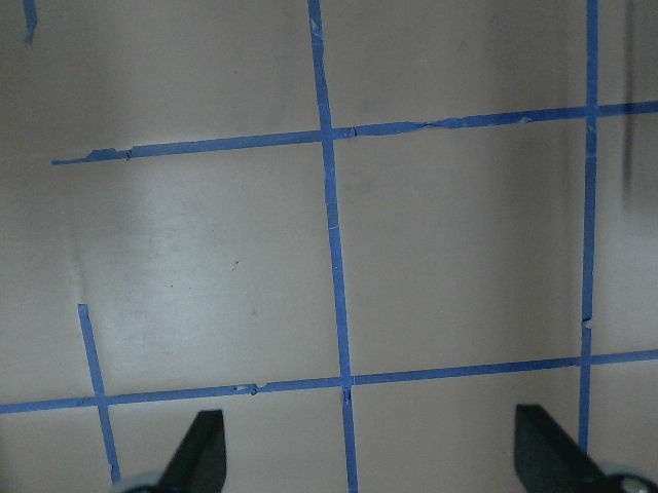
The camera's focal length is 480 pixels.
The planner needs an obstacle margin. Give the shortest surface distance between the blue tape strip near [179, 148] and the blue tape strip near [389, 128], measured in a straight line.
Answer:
13 mm
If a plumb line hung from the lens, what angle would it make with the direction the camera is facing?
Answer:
11 degrees
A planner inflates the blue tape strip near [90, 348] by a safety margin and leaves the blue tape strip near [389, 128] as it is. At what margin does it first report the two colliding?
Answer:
285 mm
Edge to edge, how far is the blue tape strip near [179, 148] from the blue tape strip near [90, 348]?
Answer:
133 mm
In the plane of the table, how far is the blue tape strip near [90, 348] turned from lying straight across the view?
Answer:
85 degrees
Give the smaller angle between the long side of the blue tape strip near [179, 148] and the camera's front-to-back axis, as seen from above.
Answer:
85 degrees
